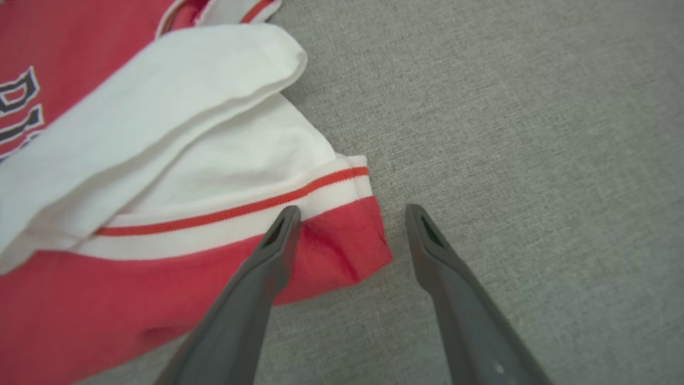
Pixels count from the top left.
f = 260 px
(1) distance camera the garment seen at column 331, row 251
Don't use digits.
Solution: Ten centimetres.
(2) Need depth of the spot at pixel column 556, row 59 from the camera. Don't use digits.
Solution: Twelve centimetres.
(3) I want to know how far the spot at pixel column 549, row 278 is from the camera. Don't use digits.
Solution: Ten centimetres.
